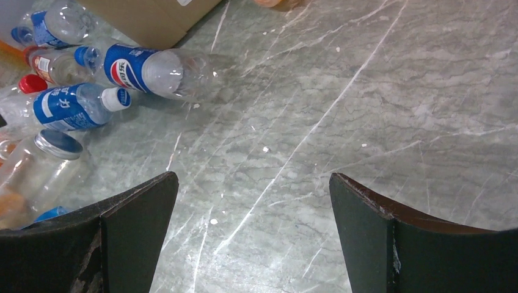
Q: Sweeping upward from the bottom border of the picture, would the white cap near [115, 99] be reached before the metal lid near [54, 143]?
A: no
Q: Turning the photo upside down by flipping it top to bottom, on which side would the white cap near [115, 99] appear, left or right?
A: left
